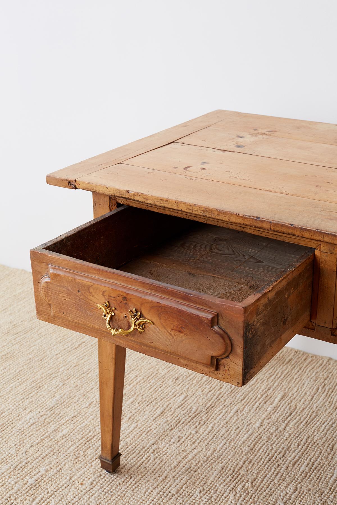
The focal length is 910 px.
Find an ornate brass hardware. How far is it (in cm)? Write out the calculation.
Pixel: (134, 319)
Opposite edges: (96, 306), (152, 323)
Apparent size = √((152 − 96)² + (323 − 306)²) = 59 px
True size ≈ 13.6 cm
Depth = focal length × true size ÷ apparent size = 910 × 13.6 ÷ 59 = 209.8 cm
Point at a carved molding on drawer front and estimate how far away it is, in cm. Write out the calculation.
Pixel: (161, 310)
Opposite edges: (40, 286), (231, 348)
Apparent size = √((231 − 40)² + (348 − 286)²) = 201 px
True size ≈ 45.7 cm
Depth = focal length × true size ÷ apparent size = 910 × 45.7 ÷ 201 = 206.9 cm
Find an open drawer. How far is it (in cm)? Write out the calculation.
Pixel: (176, 291)
Opposite edges: (32, 268), (309, 311)
Apparent size = √((309 − 32)² + (311 − 268)²) = 280 px
True size ≈ 65.9 cm
Depth = focal length × true size ÷ apparent size = 910 × 65.9 ÷ 280 = 214.2 cm
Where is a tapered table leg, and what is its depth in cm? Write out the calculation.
Pixel: (111, 401)
Opposite edges: (110, 472), (111, 343)
Apparent size = √((111 − 110)² + (472 − 343)²) = 129 px
True size ≈ 37.4 cm
Depth = focal length × true size ÷ apparent size = 910 × 37.4 ÷ 129 = 263.8 cm
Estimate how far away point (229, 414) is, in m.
3.036
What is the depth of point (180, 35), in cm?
327.3
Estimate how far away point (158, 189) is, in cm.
226.4
